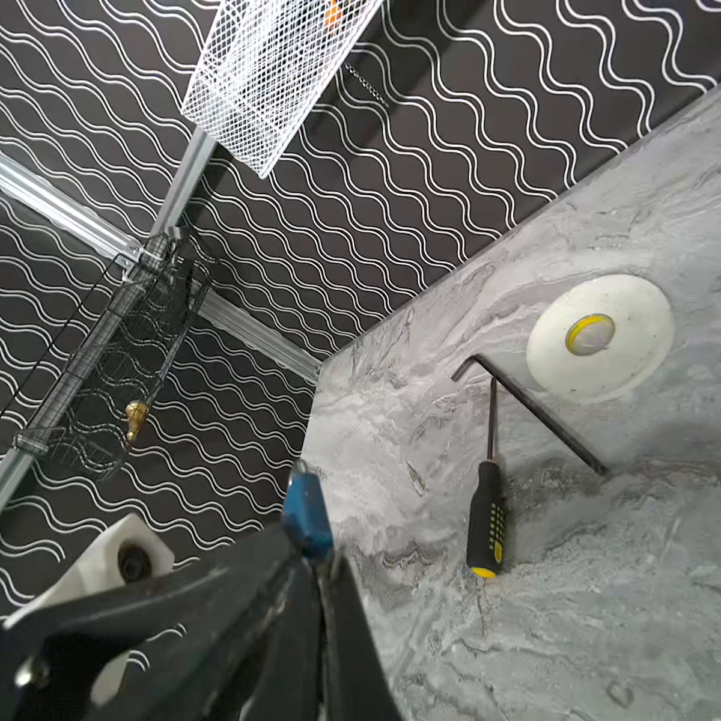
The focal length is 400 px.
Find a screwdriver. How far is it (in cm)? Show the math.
Position in the image: (487, 509)
Endpoints: (482, 577), (496, 395)
Apparent span = √((496 − 482)² + (577 − 395)²) = 183 px
Real span ≈ 17.1 cm
Depth = focal length × real span ÷ apparent span = 400 × 17.1 ÷ 183 = 37.4 cm
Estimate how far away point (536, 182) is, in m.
0.527
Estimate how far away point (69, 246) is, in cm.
70.5
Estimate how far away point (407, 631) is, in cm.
38.3
